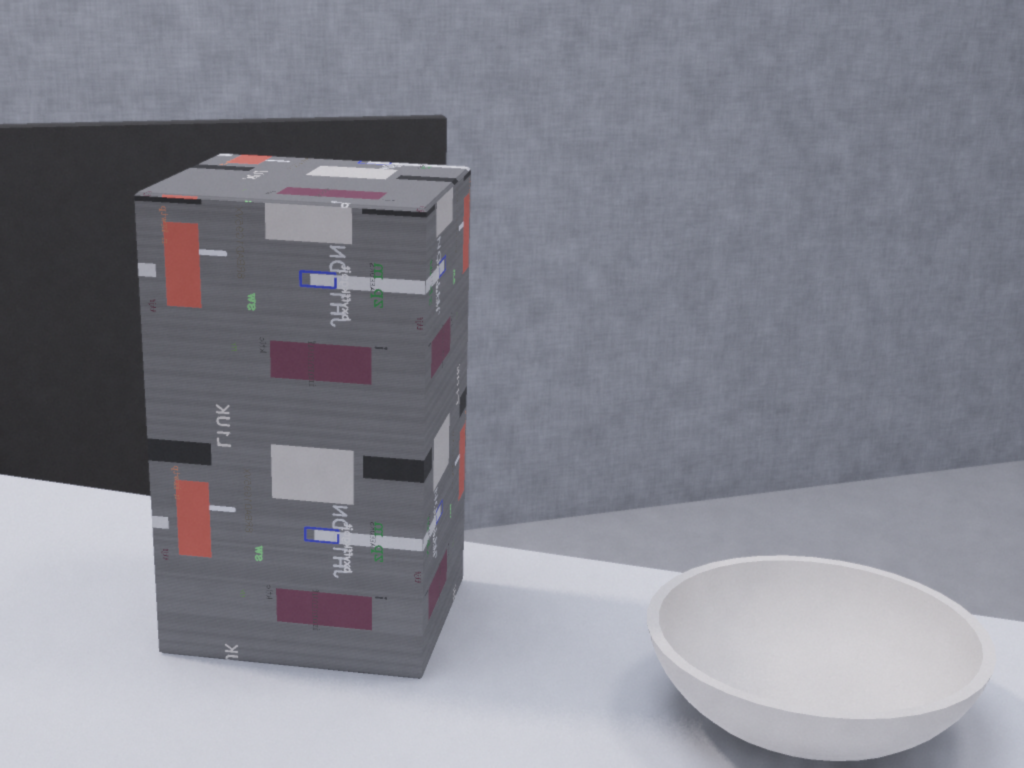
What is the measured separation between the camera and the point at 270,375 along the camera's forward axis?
1.164 feet

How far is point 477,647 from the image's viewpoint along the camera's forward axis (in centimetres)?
39.3

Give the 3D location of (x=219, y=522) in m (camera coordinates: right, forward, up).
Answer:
(-0.075, 0.369, -0.035)

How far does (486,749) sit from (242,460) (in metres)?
0.094

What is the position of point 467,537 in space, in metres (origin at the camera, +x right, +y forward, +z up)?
(-0.097, 3.132, -0.333)

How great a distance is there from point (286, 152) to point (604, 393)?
246.3cm

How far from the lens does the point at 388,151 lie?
767 mm

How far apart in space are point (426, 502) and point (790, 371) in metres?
3.055

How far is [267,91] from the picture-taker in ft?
8.954

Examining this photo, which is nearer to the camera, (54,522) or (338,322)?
(338,322)

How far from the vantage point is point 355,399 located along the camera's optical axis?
35.3 centimetres

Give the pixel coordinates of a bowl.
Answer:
(819,654)

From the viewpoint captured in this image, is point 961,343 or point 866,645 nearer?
point 866,645

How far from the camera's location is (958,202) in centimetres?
336.6

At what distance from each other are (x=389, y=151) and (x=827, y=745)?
0.508m

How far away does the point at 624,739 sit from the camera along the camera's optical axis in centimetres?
35.1

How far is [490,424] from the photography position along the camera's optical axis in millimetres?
3111

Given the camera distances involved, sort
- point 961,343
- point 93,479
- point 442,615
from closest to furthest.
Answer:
1. point 442,615
2. point 93,479
3. point 961,343
